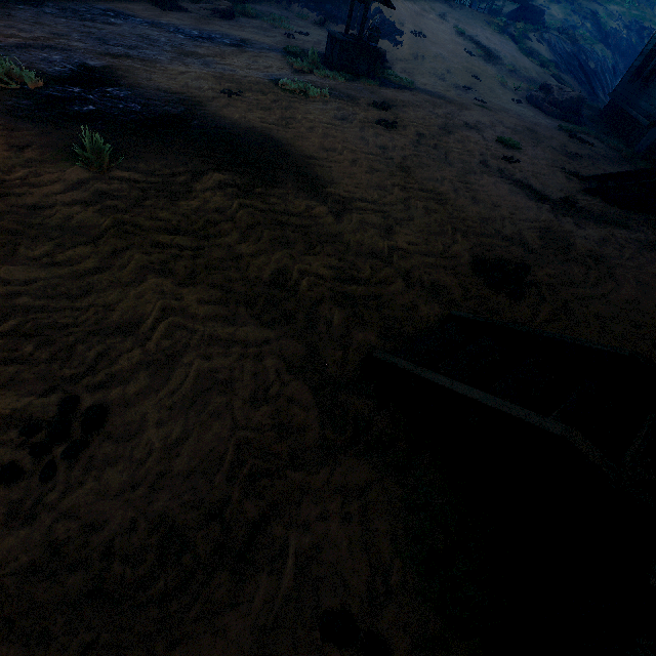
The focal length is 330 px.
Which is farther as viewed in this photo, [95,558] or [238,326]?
[238,326]

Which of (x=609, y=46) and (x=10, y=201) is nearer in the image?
(x=10, y=201)

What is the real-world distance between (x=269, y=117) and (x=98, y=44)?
454 centimetres

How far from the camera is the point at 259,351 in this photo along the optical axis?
275 centimetres

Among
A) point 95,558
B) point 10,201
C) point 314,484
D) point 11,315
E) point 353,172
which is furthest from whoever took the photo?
point 353,172

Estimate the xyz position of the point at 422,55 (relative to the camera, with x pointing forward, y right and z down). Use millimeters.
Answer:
(15516, 4485, -12873)

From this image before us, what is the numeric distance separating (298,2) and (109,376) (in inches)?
951

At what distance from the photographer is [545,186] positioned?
753 centimetres

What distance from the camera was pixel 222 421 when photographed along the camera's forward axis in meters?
2.29

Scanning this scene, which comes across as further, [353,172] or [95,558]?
[353,172]

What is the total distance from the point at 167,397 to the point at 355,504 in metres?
1.47

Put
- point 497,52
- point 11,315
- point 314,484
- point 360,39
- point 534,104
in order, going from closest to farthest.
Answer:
point 314,484, point 11,315, point 360,39, point 534,104, point 497,52

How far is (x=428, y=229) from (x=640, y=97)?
1744 cm

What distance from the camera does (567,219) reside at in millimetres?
6129

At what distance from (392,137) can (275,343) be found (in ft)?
21.5

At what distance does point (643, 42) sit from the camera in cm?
2911

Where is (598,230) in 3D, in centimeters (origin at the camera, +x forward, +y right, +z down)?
(591, 487, -176)

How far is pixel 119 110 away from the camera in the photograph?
5203 millimetres

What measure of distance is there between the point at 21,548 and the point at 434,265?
4.33 metres

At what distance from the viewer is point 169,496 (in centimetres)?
194

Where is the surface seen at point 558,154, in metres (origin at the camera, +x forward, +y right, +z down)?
(9.71, 6.81, -5.14)

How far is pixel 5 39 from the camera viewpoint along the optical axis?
242 inches

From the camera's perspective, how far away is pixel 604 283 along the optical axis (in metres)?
4.51
